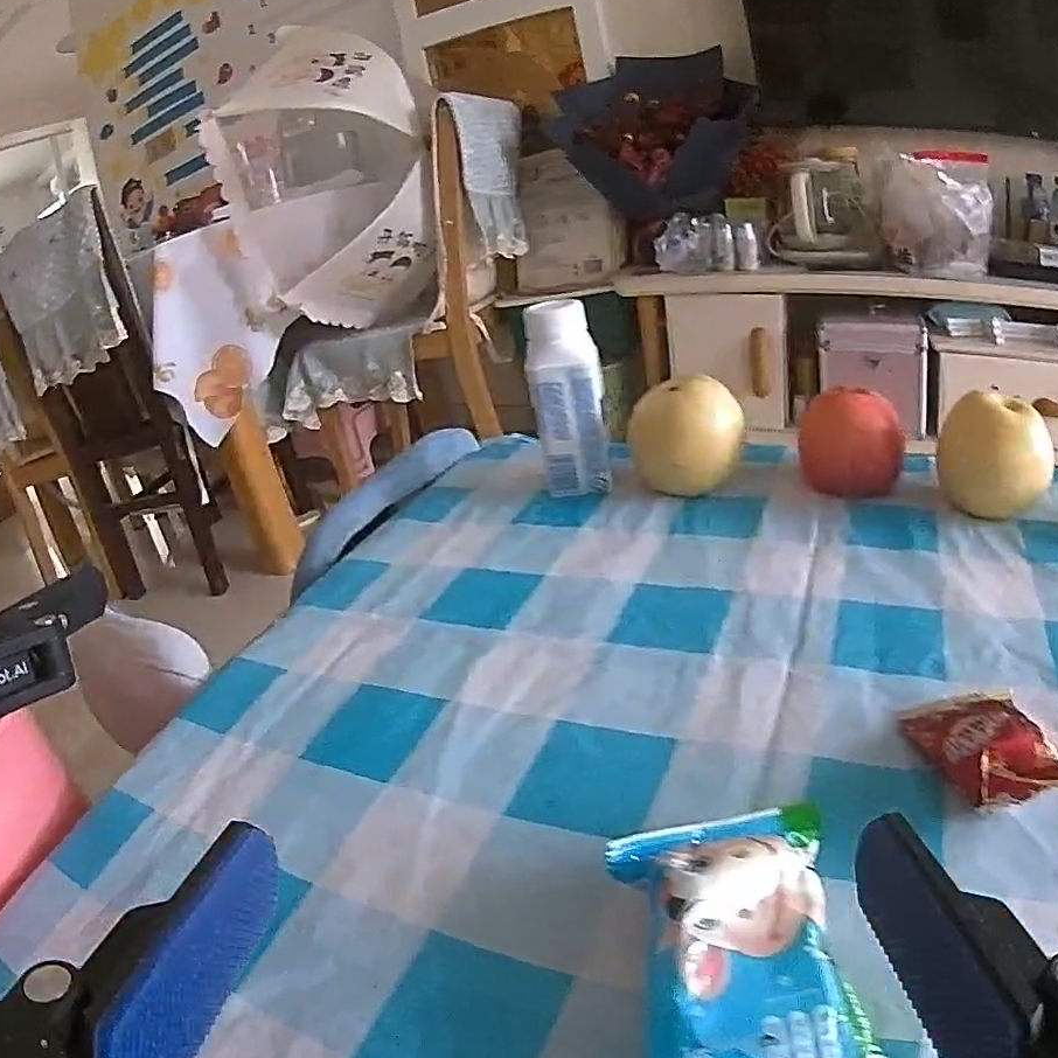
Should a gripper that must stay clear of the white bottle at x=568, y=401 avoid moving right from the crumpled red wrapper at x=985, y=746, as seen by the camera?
no
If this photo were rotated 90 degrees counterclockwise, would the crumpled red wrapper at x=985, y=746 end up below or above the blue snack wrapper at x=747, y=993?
above
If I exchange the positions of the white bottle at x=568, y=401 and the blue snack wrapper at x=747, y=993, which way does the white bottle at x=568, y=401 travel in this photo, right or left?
right
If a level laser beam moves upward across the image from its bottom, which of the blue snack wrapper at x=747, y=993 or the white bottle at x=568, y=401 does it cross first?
the blue snack wrapper
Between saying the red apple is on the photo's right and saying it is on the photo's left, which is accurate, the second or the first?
the first
